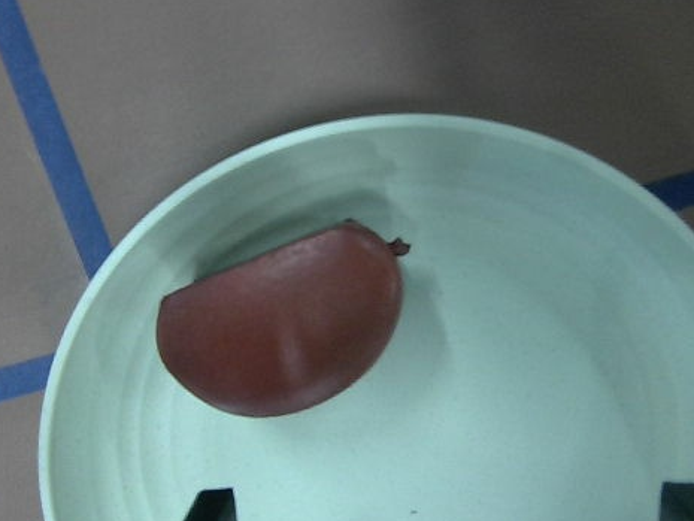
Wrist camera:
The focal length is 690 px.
Depth to the spot at pixel 549,491, please.

about 20.7 centimetres

Need the camera-distance difference: the spot at pixel 100,442 minus the spot at pixel 220,323.

about 3.1 centimetres

At what distance from the camera does the spot at pixel 326,360 appear?

about 16.5 centimetres

What's the distance between the spot at pixel 67,415 and the spot at pixel 549,491?

about 13.9 centimetres

How much distance separates the camera from the spot at pixel 669,318?

about 18.6 centimetres

How much distance lies between the spot at pixel 100,442 and the spot at pixel 203,354, point to point?

about 5.4 centimetres

Tell me the distance from the viewpoint to the spot at pixel 203,354.

about 16.5 centimetres

What distance separates the spot at pixel 220,323 from the spot at pixel 669,318?

about 12.0 centimetres

